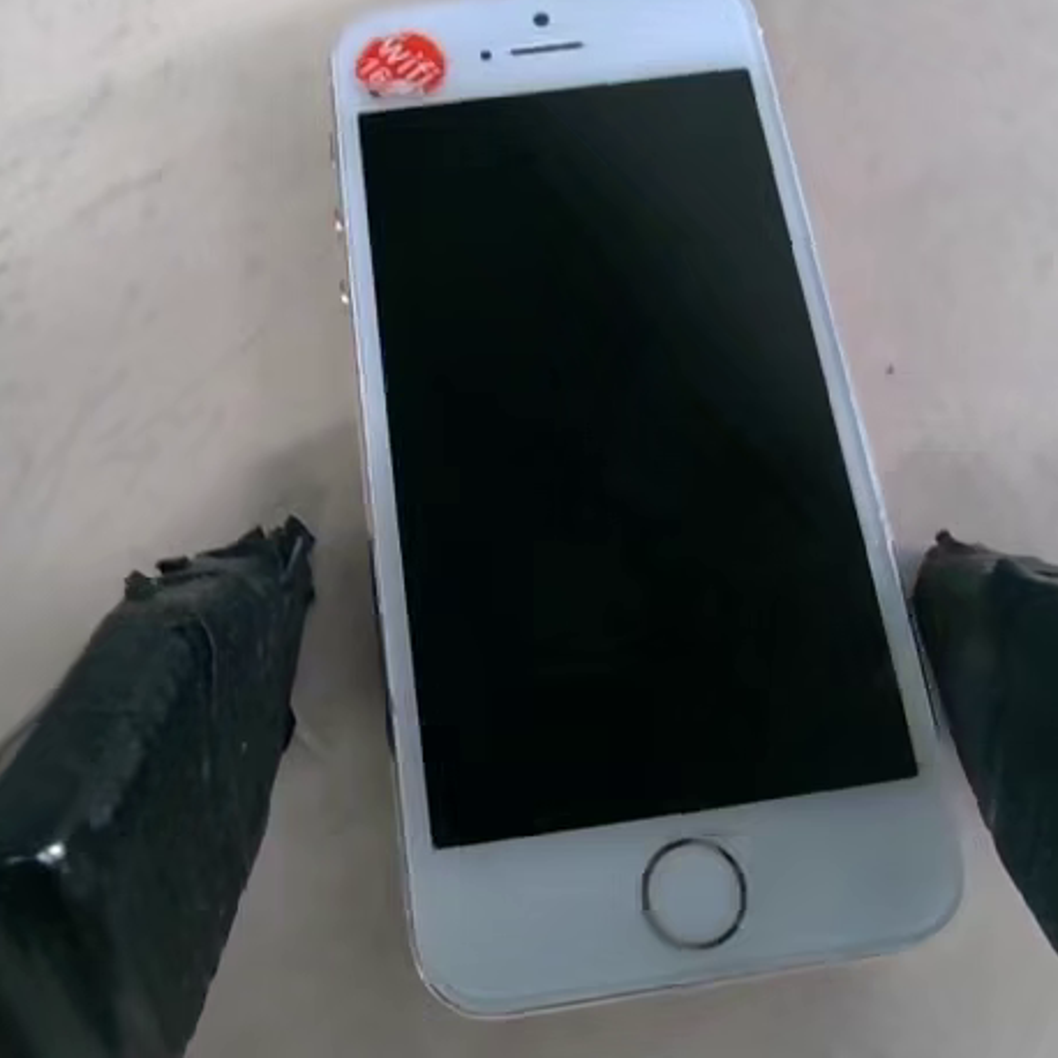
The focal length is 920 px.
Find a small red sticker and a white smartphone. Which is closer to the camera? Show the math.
Small red sticker: pixel (403, 63), depth ≈ 11.9 cm
White smartphone: pixel (664, 721), depth ≈ 9.2 cm
Depths: 9.2 < 11.9
Closer: white smartphone
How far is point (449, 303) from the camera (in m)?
0.103
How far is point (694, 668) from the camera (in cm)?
9.3
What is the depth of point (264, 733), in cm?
8.4
